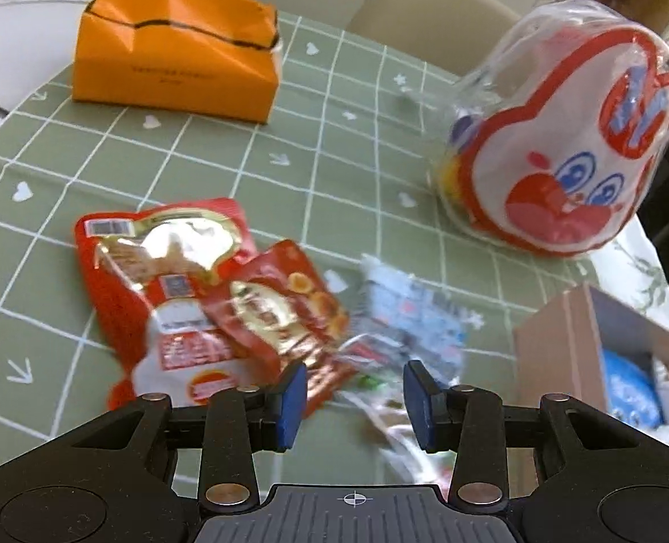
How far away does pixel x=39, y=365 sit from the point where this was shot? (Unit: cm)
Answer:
I'd estimate 15.6 centimeters.
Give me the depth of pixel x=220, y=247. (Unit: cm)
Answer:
I'd say 21.5 centimeters.
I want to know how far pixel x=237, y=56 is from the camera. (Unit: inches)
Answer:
It's about 10.6 inches away.
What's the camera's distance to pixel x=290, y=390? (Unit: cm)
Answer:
Approximately 10.8 centimeters.
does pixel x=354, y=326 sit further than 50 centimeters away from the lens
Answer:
No.
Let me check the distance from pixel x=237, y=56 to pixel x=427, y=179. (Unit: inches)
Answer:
They're about 7.2 inches apart.
